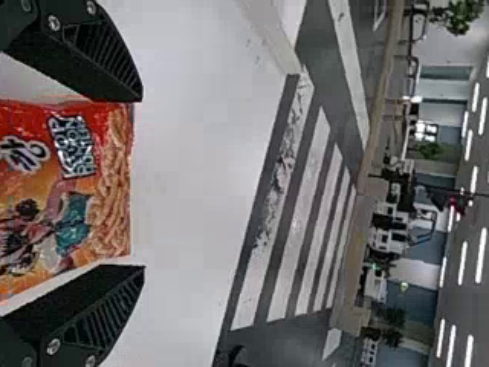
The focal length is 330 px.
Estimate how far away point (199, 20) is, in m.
0.461
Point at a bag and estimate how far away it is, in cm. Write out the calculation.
Location: (64, 184)
Edge pixels: (58, 275), (59, 102)
Apparent size = sqrt((59 - 58)**2 + (275 - 102)**2) = 173 px
Physical size ~ 14.6 cm
Distance from the camera = focal length * physical size / apparent size = 330 * 14.6 / 173 = 27.8 cm
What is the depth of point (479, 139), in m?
10.001
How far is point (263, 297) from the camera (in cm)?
292.3
